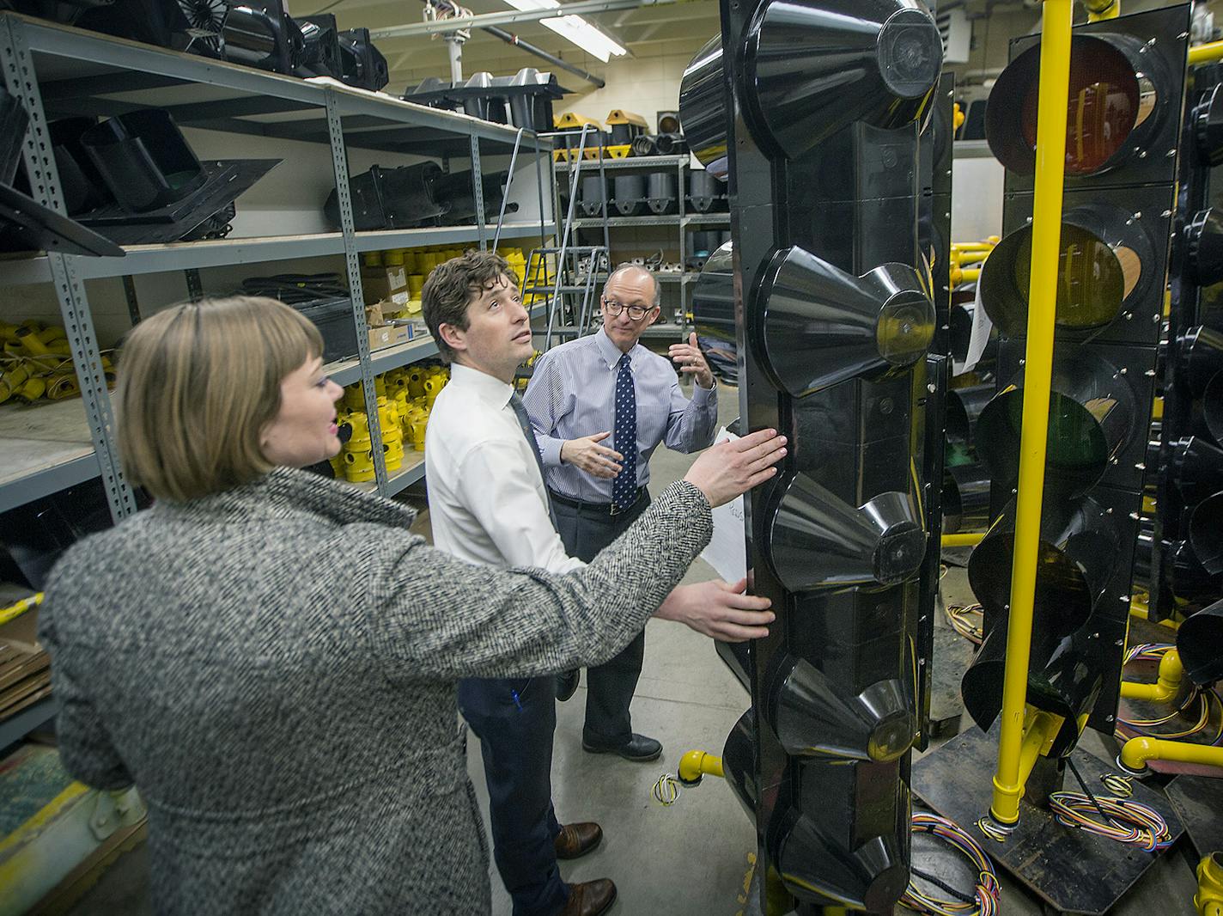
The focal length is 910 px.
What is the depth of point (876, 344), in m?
1.542
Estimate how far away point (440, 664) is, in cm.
134.5
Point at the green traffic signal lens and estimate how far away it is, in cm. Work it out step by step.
Position in the image: (1063, 439)
Endpoints: (982, 419), (1108, 453)
Size in pixels = √((1108 - 982)² + (453 - 419)²) = 131 px
Physical size ≈ 30.0 cm
Distance = focal length · physical size / size in pixels = 910 · 30.0 / 131 = 208.4 cm
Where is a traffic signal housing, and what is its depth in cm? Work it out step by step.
Position in the image: (1084, 361)
Endpoints: (1053, 752), (1108, 25)
Size in pixels = √((1108 - 1053)² + (752 - 25)²) = 729 px
Physical size ≈ 167.8 cm
Distance = focal length · physical size / size in pixels = 910 · 167.8 / 729 = 209.5 cm
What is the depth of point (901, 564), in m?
1.689
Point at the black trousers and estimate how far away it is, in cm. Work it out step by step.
Position in the image: (623, 664)
Endpoints: (592, 505), (617, 742)
Size in pixels = √((617 - 592)² + (742 - 505)²) = 238 px
Physical size ≈ 81.9 cm
Distance = focal length · physical size / size in pixels = 910 · 81.9 / 238 = 313.1 cm
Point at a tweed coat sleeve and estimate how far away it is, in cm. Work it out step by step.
Position in the image: (527, 603)
Endpoints: (371, 638), (708, 540)
Size in pixels = √((708 - 371)² + (638 - 540)²) = 351 px
Physical size ≈ 53.5 cm
Distance = focal length · physical size / size in pixels = 910 · 53.5 / 351 = 138.7 cm
